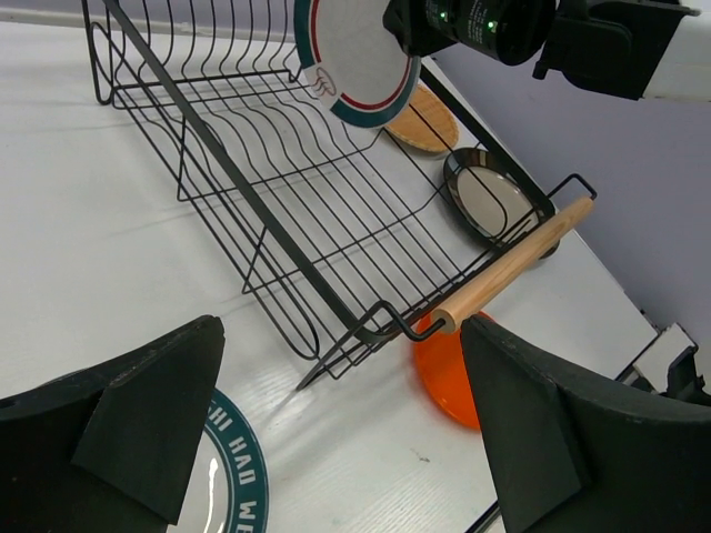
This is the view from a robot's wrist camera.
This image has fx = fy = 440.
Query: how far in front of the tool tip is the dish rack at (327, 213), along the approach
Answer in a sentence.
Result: The axial distance from the jaws to the dish rack at (327, 213) is 309mm.
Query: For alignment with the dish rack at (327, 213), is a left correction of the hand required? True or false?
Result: True.
